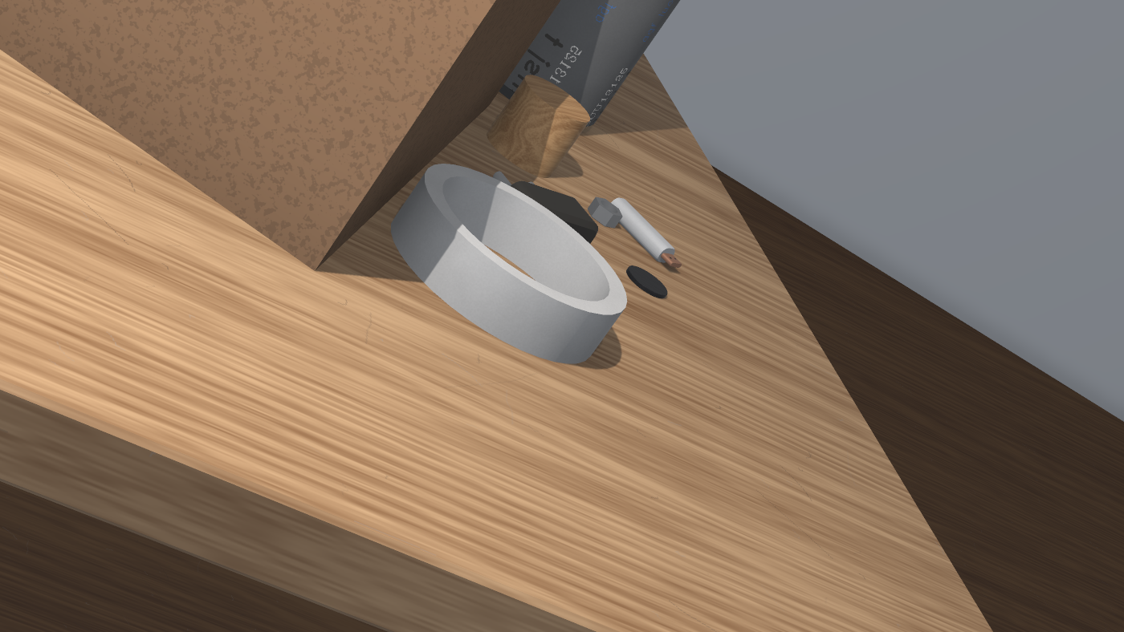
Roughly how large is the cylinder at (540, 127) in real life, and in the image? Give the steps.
True size ≈ 3.4 cm
Endpoints: (506, 104), (569, 148)
Size in the image = √((569 − 506)² + (148 − 104)²) = 77 px
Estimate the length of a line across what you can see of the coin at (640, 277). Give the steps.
True size ≈ 2.0 cm
Endpoints: (627, 267), (665, 296)
Size in the image = √((665 − 627)² + (296 − 267)²) = 48 px
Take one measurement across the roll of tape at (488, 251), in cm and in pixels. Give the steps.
True size ≈ 9.0 cm
Endpoints: (409, 197), (607, 332)
Size in the image = √((607 − 409)² + (332 − 197)²) = 240 px
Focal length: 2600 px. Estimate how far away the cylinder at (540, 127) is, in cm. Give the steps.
Distance = focal length × true size / size in the image = 2600 × 3.4 / 77 = 114.8 cm
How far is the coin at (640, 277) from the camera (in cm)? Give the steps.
Distance = focal length × true size / size in the image = 2600 × 2.0 / 48 = 108.3 cm
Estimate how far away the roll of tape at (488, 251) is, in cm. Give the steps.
Distance = focal length × true size / size in the image = 2600 × 9.0 / 240 = 97.5 cm
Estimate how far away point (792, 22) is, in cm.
405.3
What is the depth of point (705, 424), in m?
1.011
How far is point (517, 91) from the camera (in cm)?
114.3
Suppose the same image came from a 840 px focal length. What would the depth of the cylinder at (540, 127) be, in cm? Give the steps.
Distance = focal length × true size / size in the image = 840 × 3.4 / 77 = 37.1 cm
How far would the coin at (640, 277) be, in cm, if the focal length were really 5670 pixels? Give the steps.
Distance = focal length × true size / size in the image = 5670 × 2.0 / 48 = 236.2 cm
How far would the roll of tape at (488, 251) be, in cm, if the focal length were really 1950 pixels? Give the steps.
Distance = focal length × true size / size in the image = 1950 × 9.0 / 240 = 73.1 cm
